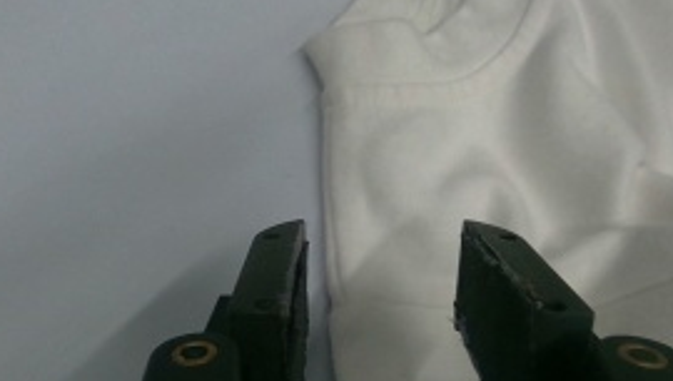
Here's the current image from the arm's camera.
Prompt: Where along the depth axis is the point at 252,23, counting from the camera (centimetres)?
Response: Its depth is about 16.9 centimetres.

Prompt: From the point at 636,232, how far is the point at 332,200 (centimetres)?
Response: Looks like 7.3 centimetres.

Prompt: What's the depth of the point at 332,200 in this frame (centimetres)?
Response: The point at 332,200 sits about 13.8 centimetres away.

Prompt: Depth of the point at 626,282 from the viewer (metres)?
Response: Around 0.118 metres.

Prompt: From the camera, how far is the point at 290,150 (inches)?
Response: About 5.8 inches.

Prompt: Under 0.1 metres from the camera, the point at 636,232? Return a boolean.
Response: false

